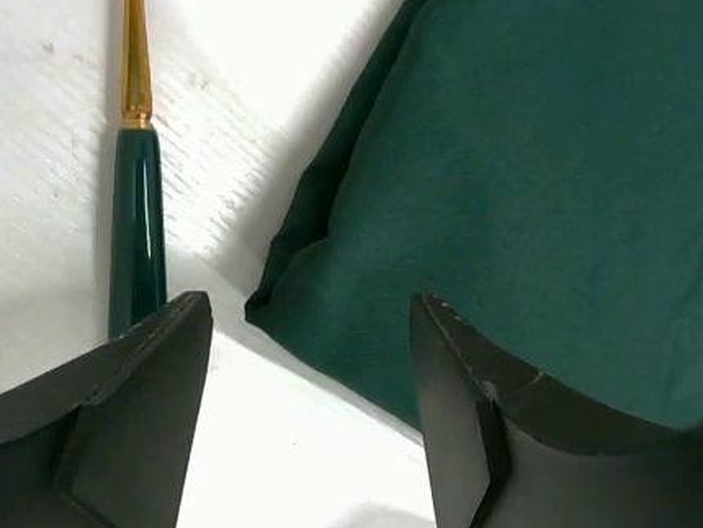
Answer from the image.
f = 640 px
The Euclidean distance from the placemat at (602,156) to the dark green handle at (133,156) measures 19.8cm.
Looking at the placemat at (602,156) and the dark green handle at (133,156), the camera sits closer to the dark green handle.
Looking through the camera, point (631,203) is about 28.7cm away.
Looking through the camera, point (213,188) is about 17.5cm away.
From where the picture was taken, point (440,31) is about 20.3cm away.
